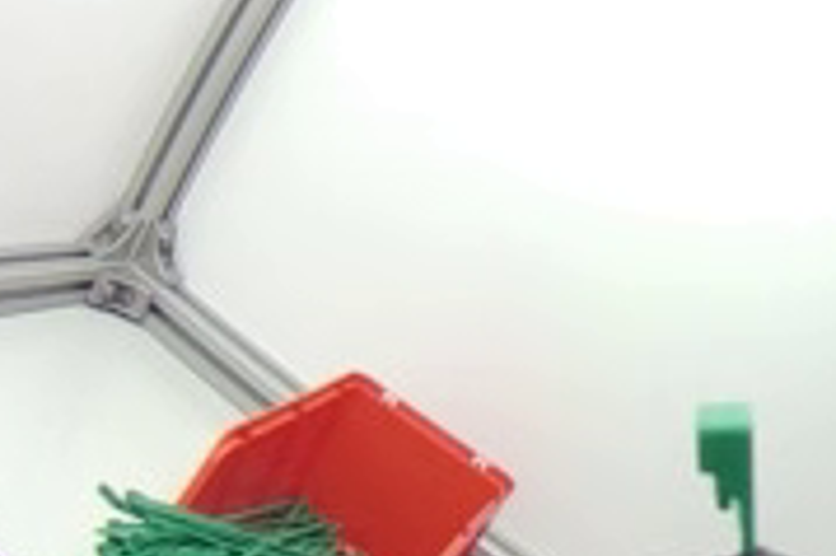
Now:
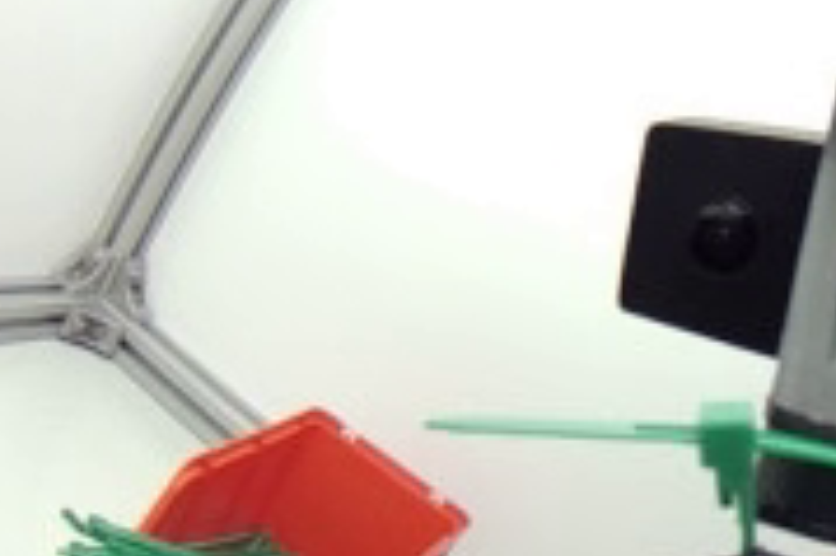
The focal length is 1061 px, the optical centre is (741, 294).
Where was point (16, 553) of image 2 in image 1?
[53, 533]
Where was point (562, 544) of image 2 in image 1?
[611, 509]
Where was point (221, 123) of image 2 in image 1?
[251, 84]
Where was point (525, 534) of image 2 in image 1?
[571, 499]
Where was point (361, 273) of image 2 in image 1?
[398, 234]
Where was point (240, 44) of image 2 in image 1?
[270, 2]
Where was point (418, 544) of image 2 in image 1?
[462, 510]
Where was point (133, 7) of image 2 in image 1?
out of view
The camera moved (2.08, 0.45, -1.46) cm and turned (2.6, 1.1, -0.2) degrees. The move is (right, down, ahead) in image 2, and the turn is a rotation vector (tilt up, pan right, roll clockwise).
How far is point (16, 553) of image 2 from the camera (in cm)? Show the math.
In image 1: (53, 533)
Lens distortion: too large to triangulate
Depth by eye: about 52.7 cm
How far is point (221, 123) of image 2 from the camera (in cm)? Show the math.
In image 1: (251, 84)
Lens distortion: too large to triangulate
Depth by eye: about 84.2 cm
